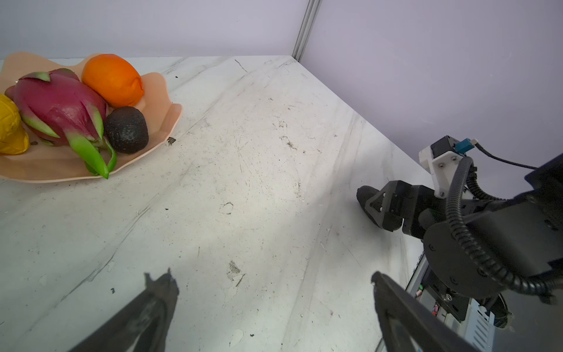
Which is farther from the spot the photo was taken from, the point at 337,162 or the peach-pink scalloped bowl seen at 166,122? the point at 337,162
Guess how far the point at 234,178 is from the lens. approximately 35.6 centimetres
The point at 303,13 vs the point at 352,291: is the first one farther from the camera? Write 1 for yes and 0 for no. 1
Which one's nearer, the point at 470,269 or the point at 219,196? the point at 470,269
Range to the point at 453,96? approximately 54.2 centimetres
